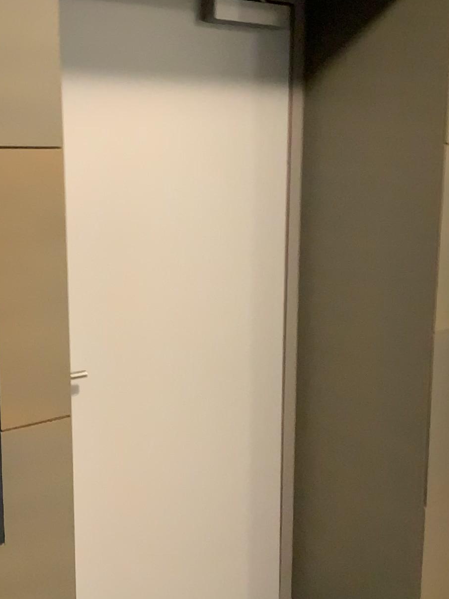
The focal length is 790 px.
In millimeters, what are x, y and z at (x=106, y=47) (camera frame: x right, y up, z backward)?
(-292, 624, -1932)

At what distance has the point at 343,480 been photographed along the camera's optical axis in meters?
2.46

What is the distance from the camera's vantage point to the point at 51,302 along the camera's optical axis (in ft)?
4.71

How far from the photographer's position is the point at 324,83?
2317 millimetres

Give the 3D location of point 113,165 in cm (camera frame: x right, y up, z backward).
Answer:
(-28, 34, -201)

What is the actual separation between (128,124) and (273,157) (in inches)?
20.2

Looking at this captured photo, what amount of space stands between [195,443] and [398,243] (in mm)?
830

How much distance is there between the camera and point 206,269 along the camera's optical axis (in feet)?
7.41

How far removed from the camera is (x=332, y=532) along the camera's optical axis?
2.52 metres

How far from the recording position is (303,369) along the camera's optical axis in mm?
2490

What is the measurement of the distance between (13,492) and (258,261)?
1143 mm

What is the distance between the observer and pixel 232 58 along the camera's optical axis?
2.19 metres

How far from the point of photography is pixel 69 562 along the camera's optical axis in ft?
5.08

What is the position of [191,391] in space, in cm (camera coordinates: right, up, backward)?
(-10, -27, -230)

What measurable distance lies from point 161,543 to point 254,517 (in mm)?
351

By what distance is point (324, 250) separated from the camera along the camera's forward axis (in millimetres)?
2397
